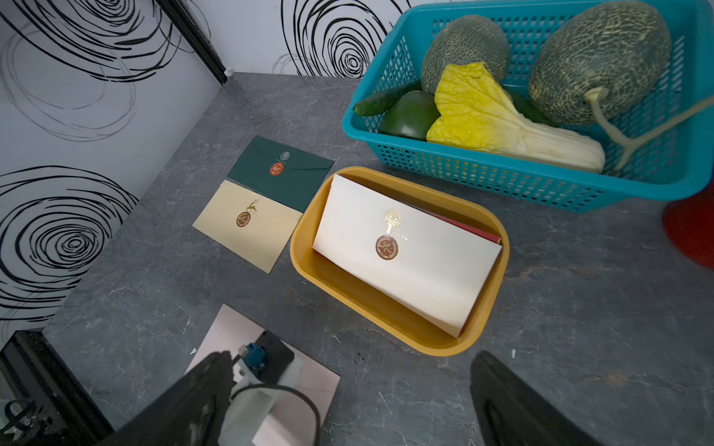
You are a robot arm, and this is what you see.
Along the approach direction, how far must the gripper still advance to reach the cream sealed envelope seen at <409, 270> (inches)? 7.2 inches
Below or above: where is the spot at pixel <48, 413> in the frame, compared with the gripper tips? Below
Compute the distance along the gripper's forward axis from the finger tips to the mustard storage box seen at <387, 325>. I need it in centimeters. 12.7 centimeters
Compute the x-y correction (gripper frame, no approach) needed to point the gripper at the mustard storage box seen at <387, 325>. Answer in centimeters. Right: 3.7 centimeters, then down: 11.9 centimeters
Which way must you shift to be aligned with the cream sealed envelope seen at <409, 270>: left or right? Right
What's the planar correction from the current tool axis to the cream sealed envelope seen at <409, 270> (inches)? Right: 2.7 inches, then down: 3.7 inches
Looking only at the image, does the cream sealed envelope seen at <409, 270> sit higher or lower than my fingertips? Higher
